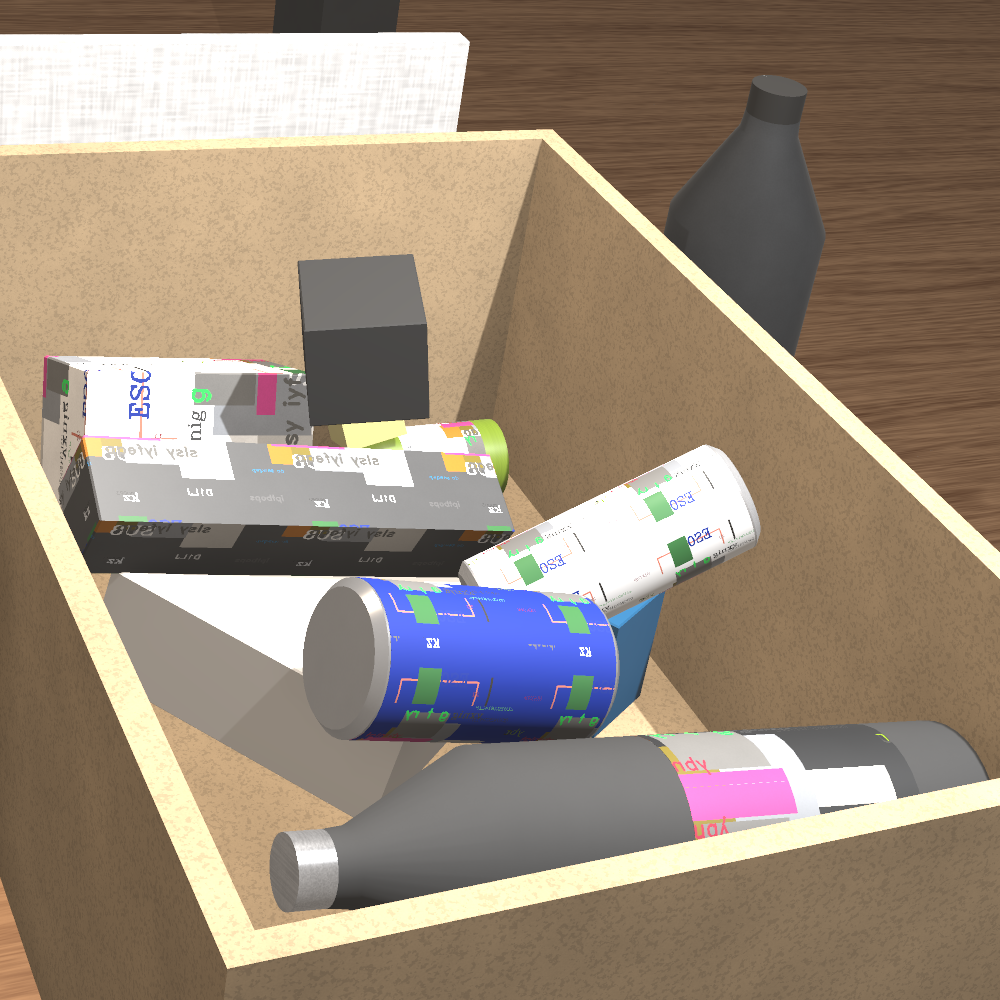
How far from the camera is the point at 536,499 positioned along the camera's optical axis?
1263 millimetres

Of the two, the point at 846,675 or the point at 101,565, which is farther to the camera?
the point at 846,675

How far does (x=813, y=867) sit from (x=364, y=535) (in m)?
0.30

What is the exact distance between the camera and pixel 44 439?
105.4cm

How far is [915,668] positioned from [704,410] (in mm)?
207

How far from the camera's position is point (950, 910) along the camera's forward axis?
759 millimetres

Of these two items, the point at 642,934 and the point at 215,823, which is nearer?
the point at 642,934

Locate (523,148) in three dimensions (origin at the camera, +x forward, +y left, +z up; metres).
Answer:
(1.204, -0.014, 0.210)

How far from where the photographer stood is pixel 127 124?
1.47m

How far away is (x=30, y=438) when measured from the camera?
3.845 ft

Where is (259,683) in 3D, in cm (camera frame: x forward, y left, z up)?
(88.3, 10.5, -8.0)

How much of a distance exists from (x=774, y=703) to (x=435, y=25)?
364.8 centimetres

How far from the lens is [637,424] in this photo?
3.731 feet

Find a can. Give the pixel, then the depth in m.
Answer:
(631, 536), 0.910 m

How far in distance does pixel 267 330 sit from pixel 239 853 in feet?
1.17

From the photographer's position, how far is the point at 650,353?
1116 mm

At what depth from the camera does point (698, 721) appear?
43.60 inches

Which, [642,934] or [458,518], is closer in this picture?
[642,934]
